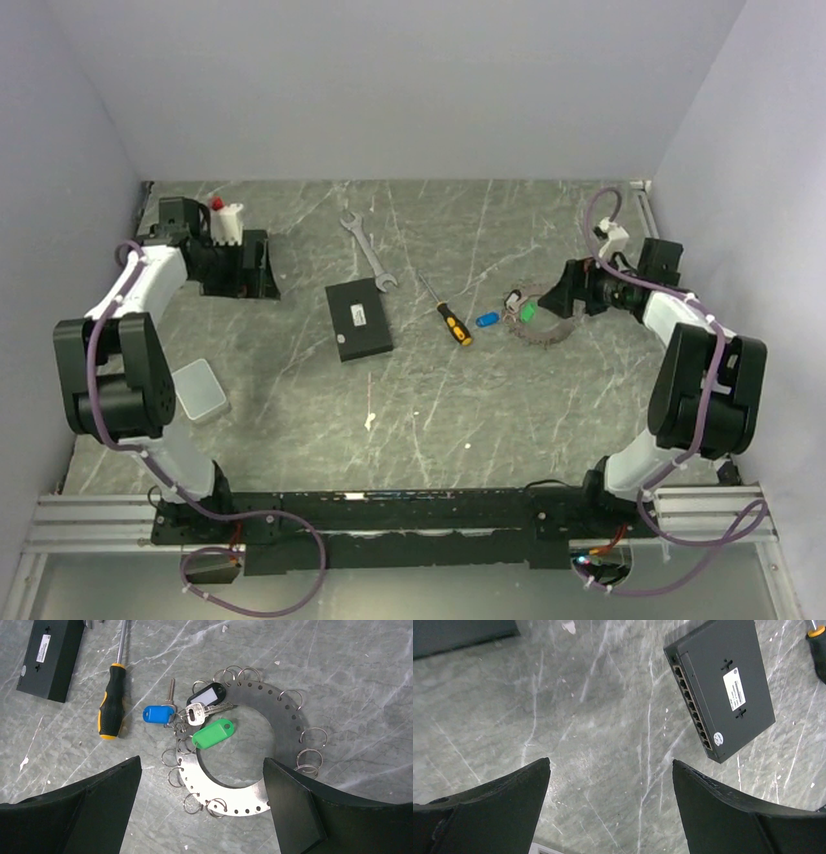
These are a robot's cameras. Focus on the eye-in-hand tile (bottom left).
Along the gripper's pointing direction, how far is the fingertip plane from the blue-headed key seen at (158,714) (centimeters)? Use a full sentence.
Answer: Along where the gripper points, the separation between its tips and the blue-headed key seen at (158,714) is 10.4 cm.
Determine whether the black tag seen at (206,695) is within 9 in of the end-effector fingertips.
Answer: Yes
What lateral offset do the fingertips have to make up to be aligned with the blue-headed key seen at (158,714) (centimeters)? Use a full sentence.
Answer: The lateral offset of the blue-headed key seen at (158,714) from the gripper fingertips is 5.8 cm to the left.
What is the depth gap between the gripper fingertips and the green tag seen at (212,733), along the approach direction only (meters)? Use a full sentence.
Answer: The approach depth from the fingertips to the green tag seen at (212,733) is about 0.065 m.
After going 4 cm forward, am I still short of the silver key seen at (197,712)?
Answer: Yes
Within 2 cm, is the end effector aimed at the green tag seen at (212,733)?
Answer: No
